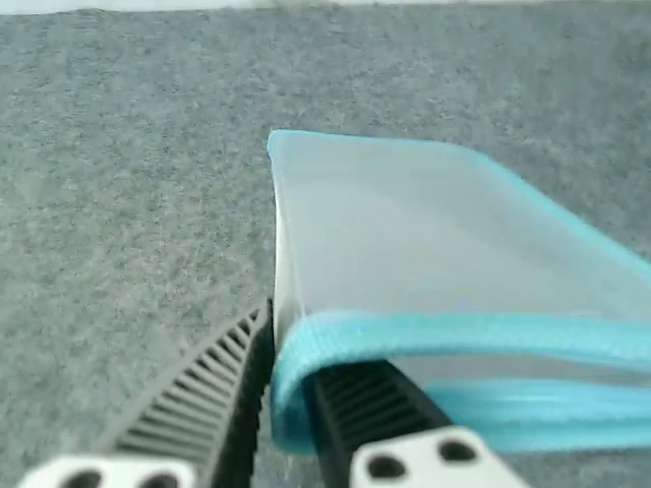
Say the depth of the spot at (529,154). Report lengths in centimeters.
29.0
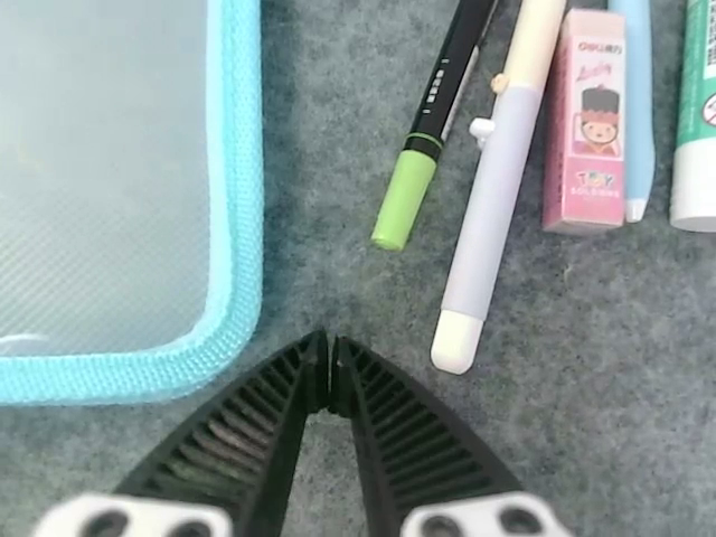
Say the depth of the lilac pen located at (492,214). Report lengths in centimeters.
13.5
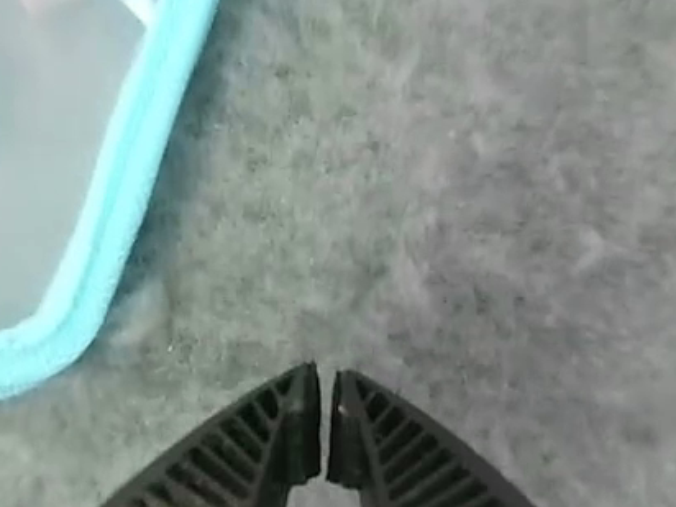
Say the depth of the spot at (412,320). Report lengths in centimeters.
18.8
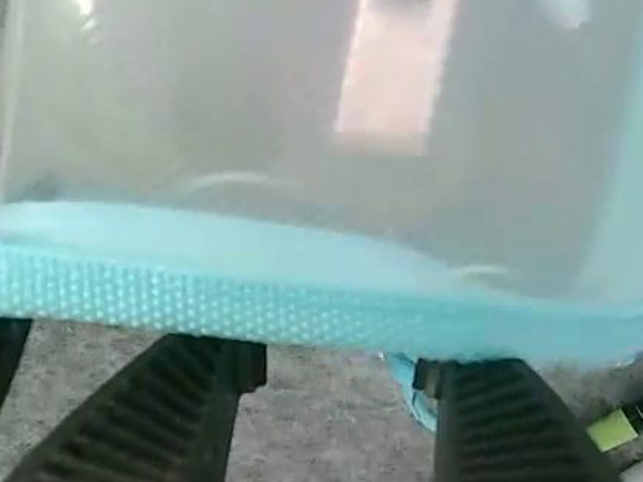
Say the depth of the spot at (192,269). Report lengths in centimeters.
11.5
